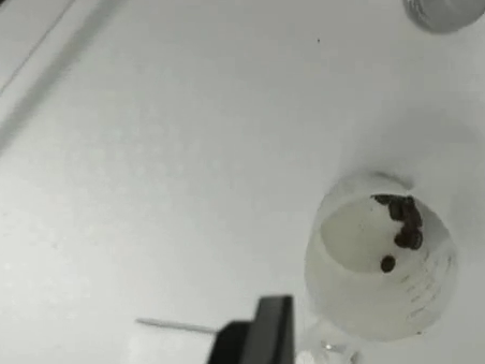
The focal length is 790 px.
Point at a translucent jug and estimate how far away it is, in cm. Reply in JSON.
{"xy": [383, 296], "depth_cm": 47.9}
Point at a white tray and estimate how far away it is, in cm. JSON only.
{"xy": [98, 204], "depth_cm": 48.0}
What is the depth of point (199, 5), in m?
0.455
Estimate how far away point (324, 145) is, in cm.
48.2
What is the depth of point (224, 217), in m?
0.489
